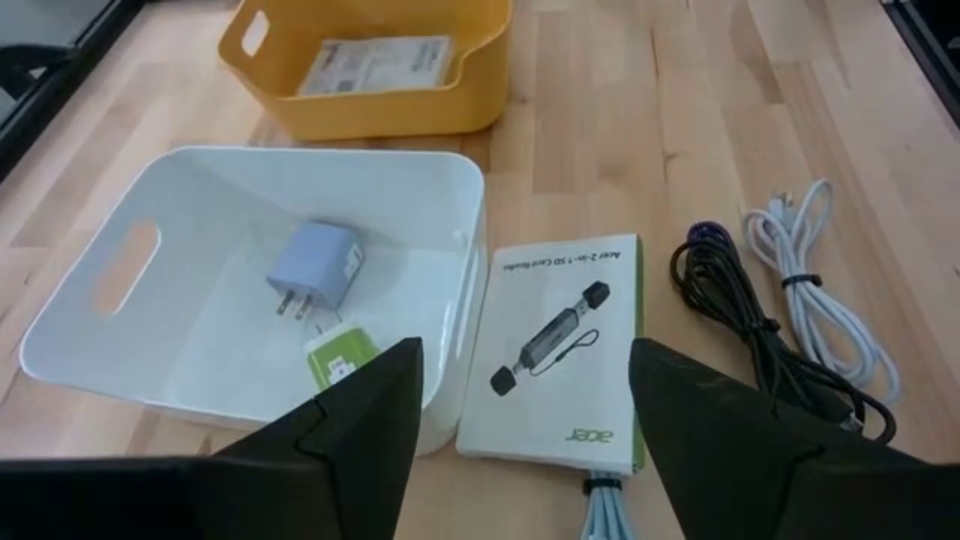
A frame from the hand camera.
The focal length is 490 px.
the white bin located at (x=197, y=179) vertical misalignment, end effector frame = up by 1.1 cm
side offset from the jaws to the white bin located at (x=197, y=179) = left by 18.1 cm
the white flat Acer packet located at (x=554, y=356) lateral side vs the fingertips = right
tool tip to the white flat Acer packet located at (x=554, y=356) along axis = 11.5 cm
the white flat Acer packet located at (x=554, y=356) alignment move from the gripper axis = right by 2.4 cm, down by 6.4 cm
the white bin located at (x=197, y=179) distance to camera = 28.6 cm
